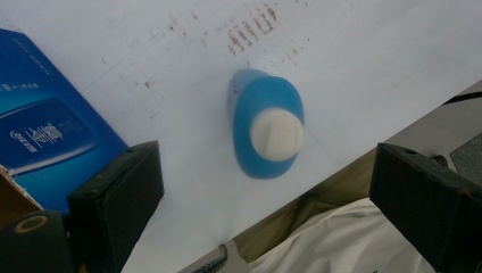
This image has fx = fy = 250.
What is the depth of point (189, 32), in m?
0.301
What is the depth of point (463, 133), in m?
1.236
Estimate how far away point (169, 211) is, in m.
0.366
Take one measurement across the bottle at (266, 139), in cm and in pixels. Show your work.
Real size ≈ 7.8 cm
Edges: (266, 73), (266, 178)
Size in pixels = 178 - 73 = 105 px
